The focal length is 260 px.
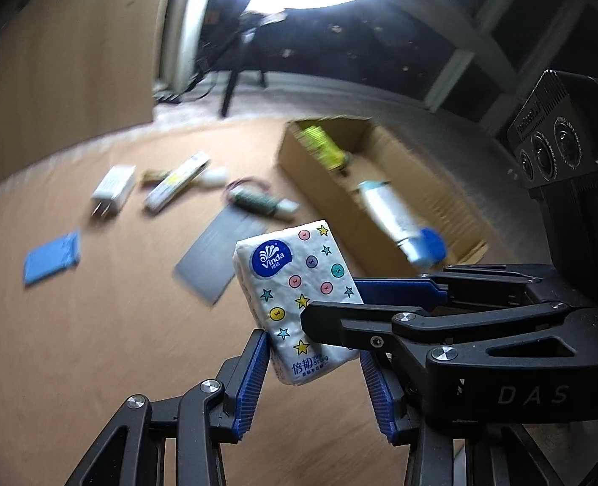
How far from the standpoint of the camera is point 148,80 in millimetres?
289

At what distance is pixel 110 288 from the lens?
18.7 cm

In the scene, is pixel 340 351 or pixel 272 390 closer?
pixel 340 351

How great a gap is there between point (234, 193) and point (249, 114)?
236 millimetres

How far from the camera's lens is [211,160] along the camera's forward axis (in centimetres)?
31.1

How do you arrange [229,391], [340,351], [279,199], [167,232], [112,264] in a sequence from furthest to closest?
1. [279,199]
2. [167,232]
3. [112,264]
4. [340,351]
5. [229,391]

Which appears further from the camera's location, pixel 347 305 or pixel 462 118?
pixel 462 118

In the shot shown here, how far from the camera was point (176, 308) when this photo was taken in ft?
0.645

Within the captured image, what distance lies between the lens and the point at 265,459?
145 mm

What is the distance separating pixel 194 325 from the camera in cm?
19.3

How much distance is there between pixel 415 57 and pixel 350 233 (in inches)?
32.57

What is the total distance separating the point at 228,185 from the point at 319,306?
0.235m

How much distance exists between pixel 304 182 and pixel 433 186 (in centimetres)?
18.4

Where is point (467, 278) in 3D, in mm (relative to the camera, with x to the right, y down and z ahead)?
(76, 15, 100)

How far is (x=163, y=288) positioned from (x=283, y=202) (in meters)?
0.146

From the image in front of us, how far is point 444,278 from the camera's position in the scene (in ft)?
0.358

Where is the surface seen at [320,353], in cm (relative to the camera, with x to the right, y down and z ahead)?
(0.9, 4.6, 10.3)

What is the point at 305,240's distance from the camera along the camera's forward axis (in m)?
0.113

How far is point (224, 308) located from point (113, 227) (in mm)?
147

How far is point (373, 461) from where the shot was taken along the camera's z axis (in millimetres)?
158

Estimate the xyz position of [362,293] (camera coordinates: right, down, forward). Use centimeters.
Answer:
(3.0, 2.4, 12.2)

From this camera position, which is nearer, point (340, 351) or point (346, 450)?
point (340, 351)

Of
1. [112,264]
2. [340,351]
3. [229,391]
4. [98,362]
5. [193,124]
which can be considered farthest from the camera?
[193,124]
